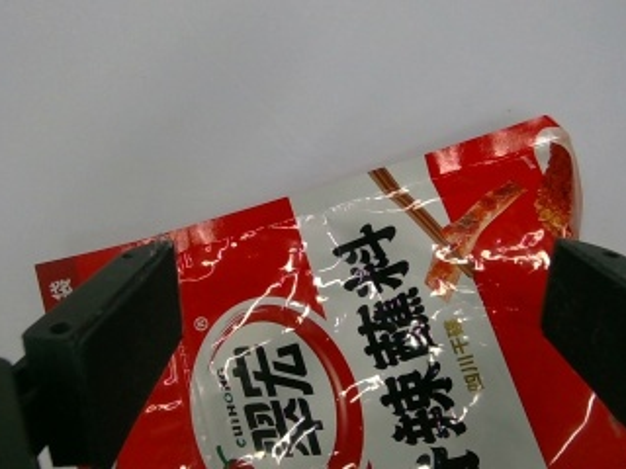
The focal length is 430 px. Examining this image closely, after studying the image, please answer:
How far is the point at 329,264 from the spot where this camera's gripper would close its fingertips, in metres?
0.058

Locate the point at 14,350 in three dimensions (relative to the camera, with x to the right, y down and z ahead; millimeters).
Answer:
(-129, 50, 183)

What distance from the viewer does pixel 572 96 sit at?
0.187m

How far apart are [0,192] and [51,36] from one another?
0.088 meters

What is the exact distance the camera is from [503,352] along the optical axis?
148 millimetres

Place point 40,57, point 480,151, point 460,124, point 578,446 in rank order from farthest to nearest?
point 40,57, point 460,124, point 480,151, point 578,446

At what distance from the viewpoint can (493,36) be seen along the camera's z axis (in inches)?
7.80

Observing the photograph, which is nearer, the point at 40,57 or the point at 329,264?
the point at 329,264

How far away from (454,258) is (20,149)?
0.685 feet

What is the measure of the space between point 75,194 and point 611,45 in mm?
257

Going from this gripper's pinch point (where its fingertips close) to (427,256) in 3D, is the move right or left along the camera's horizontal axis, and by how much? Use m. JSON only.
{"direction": "right", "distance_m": 0.033}

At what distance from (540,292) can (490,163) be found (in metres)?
0.053

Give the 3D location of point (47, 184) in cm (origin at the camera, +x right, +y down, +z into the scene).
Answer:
(-12.6, -2.4, 20.2)

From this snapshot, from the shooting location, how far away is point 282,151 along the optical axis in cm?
19.4

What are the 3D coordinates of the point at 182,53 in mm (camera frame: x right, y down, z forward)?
(-65, -91, 213)

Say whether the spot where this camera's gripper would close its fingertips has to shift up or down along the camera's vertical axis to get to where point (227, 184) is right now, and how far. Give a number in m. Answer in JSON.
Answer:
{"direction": "up", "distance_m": 0.030}

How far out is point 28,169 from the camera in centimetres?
20.5

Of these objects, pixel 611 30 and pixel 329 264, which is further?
pixel 611 30

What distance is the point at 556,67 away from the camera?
0.191 meters

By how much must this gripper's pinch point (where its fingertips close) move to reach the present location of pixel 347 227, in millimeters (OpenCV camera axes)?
(4, -10, 59)

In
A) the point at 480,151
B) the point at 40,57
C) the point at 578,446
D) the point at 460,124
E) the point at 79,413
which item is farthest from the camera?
the point at 40,57

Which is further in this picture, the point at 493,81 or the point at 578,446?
the point at 493,81

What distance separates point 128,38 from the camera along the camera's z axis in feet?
0.716

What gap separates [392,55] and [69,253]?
0.175 m

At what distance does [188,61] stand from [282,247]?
11.0 cm

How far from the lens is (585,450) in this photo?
138 millimetres

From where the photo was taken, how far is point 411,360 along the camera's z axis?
6.23 inches
